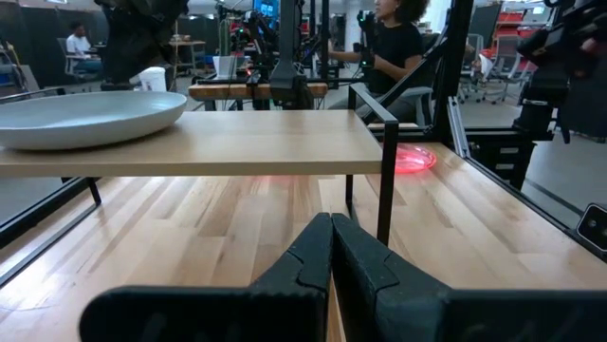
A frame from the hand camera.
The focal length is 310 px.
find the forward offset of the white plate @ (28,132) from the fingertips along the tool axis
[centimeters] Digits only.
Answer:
13.5
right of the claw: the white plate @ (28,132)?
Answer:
No
